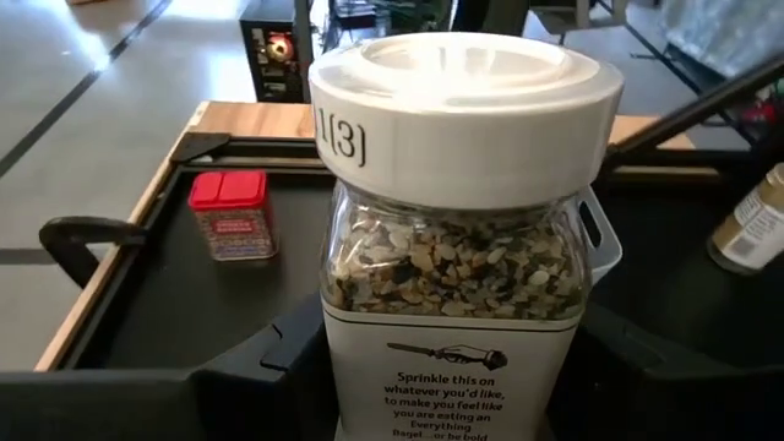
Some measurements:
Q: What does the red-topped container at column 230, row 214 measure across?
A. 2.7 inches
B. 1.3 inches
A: A
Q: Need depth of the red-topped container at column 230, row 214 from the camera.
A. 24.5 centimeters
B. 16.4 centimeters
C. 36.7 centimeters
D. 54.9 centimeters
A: C
